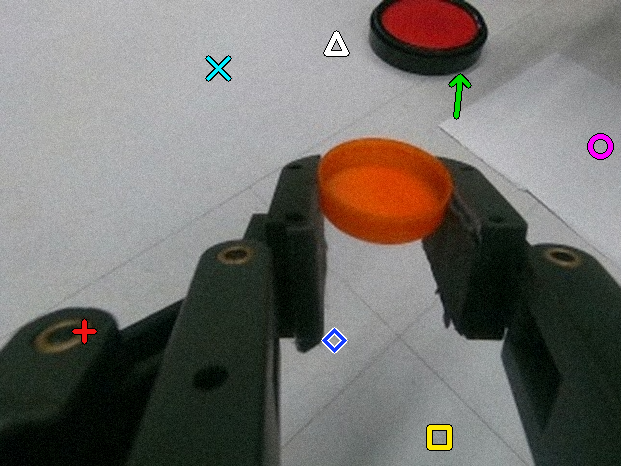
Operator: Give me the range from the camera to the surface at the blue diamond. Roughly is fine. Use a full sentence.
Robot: Along the camera's viewing axis, the surface at the blue diamond is 15 cm out.
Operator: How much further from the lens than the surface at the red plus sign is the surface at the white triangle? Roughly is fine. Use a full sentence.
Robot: Depth-wise, the surface at the white triangle exceeds the surface at the red plus sign by 19 cm.
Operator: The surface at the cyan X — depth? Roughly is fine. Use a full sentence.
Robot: The camera's distance to the surface at the cyan X comes out to 24 cm.
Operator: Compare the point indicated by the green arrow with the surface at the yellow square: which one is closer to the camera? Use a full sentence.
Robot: Comparing the point indicated by the green arrow with the surface at the yellow square, the nearer to the camera is the surface at the yellow square.
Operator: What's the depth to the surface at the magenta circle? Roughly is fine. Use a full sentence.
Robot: The depth of the surface at the magenta circle is 20 cm.
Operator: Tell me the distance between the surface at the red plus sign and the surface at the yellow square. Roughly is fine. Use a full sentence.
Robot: The segment joining the surface at the red plus sign and the surface at the yellow square has a length of 11 cm.
